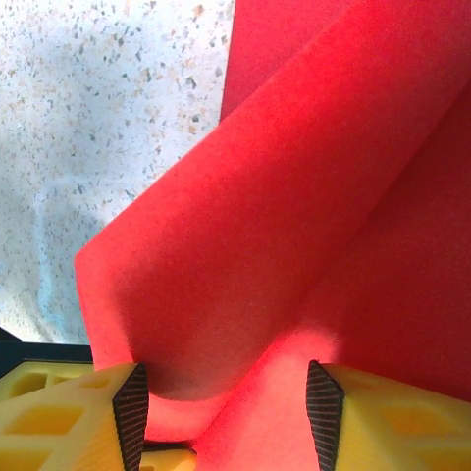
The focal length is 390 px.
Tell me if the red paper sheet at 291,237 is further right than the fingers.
Yes.
